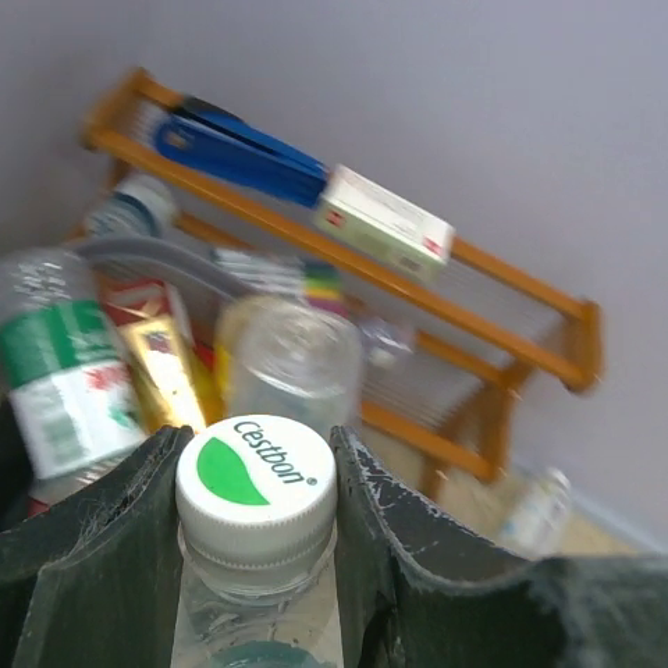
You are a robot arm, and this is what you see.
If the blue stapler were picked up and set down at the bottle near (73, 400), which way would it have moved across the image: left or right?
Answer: left
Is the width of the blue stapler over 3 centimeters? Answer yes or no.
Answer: yes
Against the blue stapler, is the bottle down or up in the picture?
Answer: down
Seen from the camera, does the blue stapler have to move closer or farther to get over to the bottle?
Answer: closer
